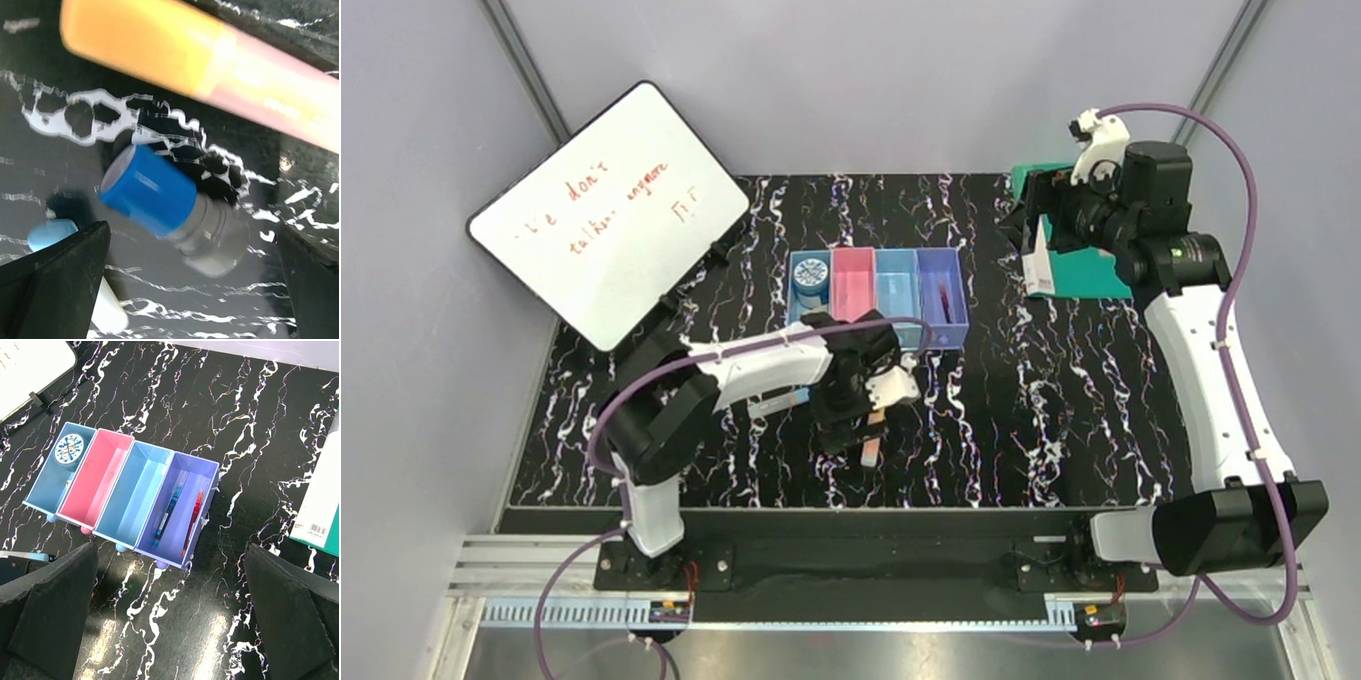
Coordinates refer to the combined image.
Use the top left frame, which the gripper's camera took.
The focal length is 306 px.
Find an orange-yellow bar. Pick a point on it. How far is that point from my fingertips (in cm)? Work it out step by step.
Where the fingertips would meet: pixel (193, 227), depth: about 14.9 cm
Orange-yellow bar: pixel (221, 67), depth: about 8.9 cm
Forward = object depth - fingertip depth = 8.9 - 14.9 = -6.0 cm
Right of the fingertips: about 0.9 cm
Down from the fingertips: about -5.4 cm
Straight-line distance = sqrt(forward^2 + right^2 + down^2) = sqrt((-6.0)^2 + 0.9^2 + (-5.4)^2) = 8.1 cm
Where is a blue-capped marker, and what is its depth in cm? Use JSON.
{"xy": [152, 191], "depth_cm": 12.1}
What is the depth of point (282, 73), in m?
0.094
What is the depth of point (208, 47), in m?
0.085
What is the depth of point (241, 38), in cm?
8.7
